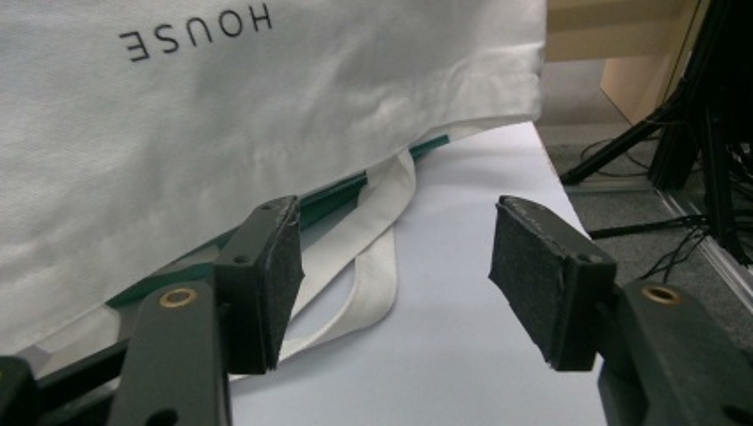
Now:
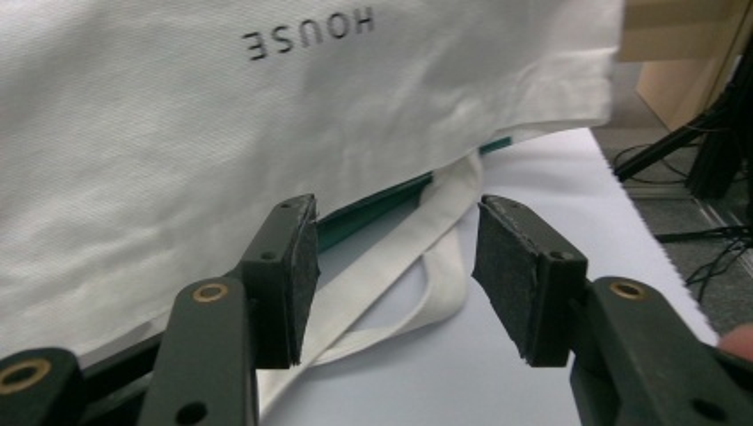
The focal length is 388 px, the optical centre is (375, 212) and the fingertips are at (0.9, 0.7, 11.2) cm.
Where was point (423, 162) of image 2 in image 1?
[347, 163]
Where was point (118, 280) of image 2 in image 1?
out of view
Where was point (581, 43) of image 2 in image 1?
[509, 39]
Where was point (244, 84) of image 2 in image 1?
[125, 87]
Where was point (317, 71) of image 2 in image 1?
[211, 72]
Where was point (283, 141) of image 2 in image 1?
[178, 146]
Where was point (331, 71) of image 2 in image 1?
[228, 72]
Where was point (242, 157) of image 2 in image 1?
[130, 164]
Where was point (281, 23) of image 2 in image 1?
[164, 22]
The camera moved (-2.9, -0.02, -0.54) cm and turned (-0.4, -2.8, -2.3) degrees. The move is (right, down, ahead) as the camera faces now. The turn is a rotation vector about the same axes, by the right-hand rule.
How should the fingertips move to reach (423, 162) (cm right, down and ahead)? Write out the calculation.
In image 1: (347, 163)
Lens distortion: small
With the camera's turn undone = (347, 163) rotated by (0.4, 2.8, 2.3) degrees = (368, 160)
Disparity in x = 368 - 423 = -55 px
Pixels from centre = 368 - 375 = -7 px
Depth = (focal length × move right - pixels from centre × move ahead) / disparity = (388 × (-2.9) - (-7) × (-0.54)) / (-55) = (-1125.2 - 3.78) / (-55) = -1128.98 / (-55) = 20.5 cm
Right of the camera = (x - centre x) × depth / focal length = (423 - 375) × 20.5 / 388 = 2.5 cm
Down from the camera = (y - centre y) × depth / focal length = (162 - 212) × 20.5 / 388 = -2.6 cm
Offset = (right, down, depth) - fingertips = (2.5, -2.6, 20.5) - (0.9, 0.7, 11.2) = (1.6, -3.3, 9.3) cm
Between the fingers? no
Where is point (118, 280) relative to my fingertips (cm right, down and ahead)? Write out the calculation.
In image 1: out of view, so can't triangulate
Estimated depth ≈ 13.5 cm
Right of the camera = (x - centre x) × depth / focal length = (118 - 375) × 13.5 / 388 = -8.9 cm
Down from the camera = (y - centre y) × depth / focal length = (280 - 212) × 13.5 / 388 = 2.4 cm
Offset = (right, down, depth) - fingertips = (-8.9, 2.4, 13.5) - (0.9, 0.7, 11.2) = (-9.8, 1.7, 2.3) cm
Between the fingers? no
